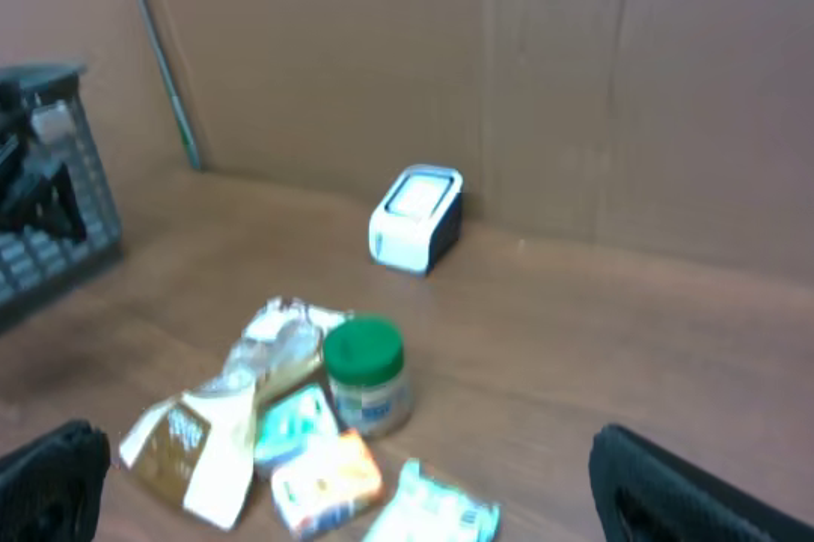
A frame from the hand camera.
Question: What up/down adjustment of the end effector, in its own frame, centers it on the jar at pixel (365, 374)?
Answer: down 15.9 cm

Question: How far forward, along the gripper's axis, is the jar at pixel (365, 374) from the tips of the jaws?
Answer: approximately 23.8 cm

